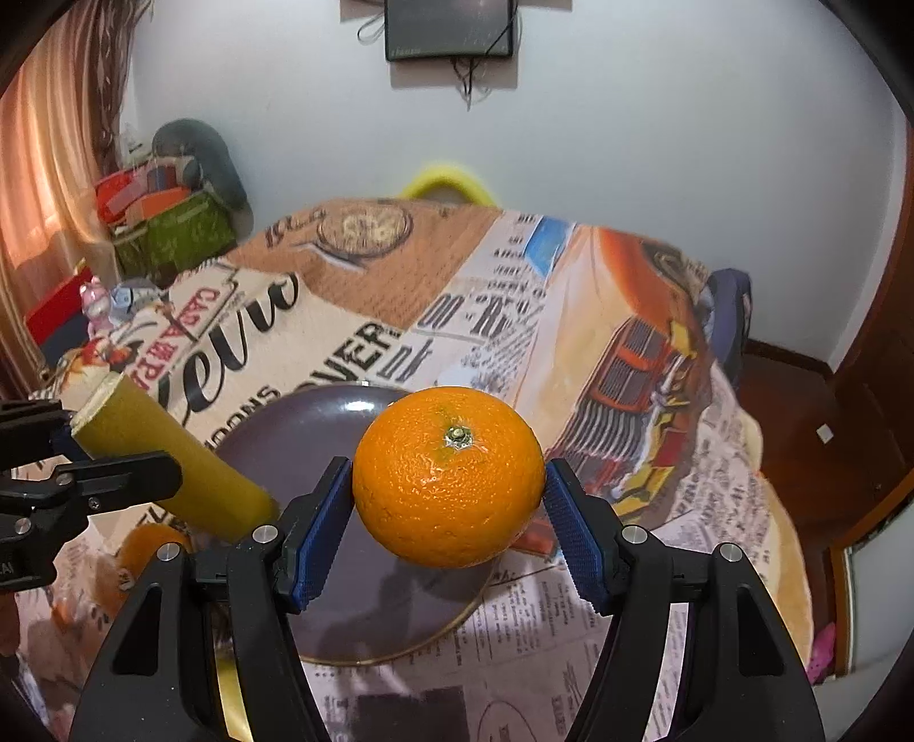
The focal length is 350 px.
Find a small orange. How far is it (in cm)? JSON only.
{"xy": [449, 472], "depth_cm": 9.5}
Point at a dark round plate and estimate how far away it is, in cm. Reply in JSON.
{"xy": [382, 607], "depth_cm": 15.5}
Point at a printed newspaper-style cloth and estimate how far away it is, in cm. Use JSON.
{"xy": [576, 323], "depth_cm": 31.1}
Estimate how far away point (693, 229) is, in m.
0.960
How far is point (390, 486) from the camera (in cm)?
9.6
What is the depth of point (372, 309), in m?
0.359
